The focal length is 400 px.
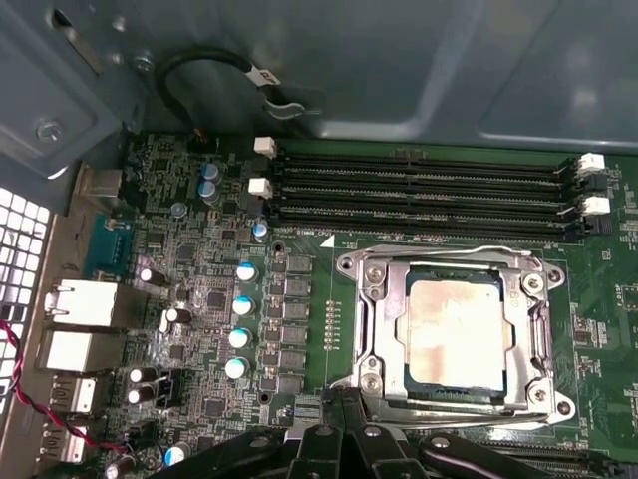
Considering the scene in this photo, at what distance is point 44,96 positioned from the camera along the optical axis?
0.385ft

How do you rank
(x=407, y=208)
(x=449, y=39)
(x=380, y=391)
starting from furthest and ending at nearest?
1. (x=407, y=208)
2. (x=380, y=391)
3. (x=449, y=39)

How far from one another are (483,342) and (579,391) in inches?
1.85

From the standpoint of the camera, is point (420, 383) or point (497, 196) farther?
point (497, 196)

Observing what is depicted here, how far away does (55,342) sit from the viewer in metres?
0.148

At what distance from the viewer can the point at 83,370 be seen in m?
0.147

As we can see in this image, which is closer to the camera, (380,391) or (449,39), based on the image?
(449,39)

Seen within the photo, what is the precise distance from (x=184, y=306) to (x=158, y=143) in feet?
0.277

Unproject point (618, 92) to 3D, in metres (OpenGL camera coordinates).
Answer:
(0.117, 0.059, -0.152)

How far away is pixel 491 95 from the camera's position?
0.159 m

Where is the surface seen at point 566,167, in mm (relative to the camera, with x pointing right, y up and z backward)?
(115, 35, -180)

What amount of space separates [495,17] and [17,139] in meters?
0.154

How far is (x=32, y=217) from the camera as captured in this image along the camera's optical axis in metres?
0.142

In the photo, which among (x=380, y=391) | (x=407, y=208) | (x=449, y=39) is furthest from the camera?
(x=407, y=208)

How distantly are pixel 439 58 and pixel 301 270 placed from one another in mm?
100

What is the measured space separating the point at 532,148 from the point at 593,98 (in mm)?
39

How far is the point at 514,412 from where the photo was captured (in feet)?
0.529

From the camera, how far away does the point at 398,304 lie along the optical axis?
170mm

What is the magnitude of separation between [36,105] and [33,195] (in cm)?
3.9

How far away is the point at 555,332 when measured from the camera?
0.172 meters

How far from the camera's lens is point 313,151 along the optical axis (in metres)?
0.195

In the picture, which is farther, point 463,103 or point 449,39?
point 463,103

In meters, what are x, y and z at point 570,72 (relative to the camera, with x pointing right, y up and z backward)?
(0.093, 0.062, -0.143)
